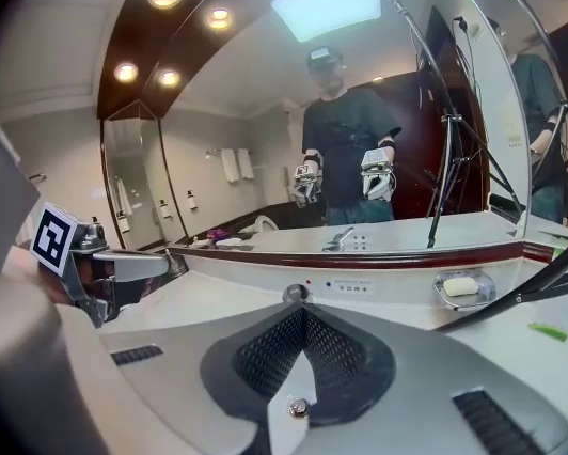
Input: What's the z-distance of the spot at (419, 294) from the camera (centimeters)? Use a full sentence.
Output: Measured from the camera, the spot at (419, 294) is 24.5 cm away.
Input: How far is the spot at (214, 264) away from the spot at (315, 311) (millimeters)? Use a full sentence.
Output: The straight-line distance between the spot at (214, 264) and the spot at (315, 311) is 616 mm.
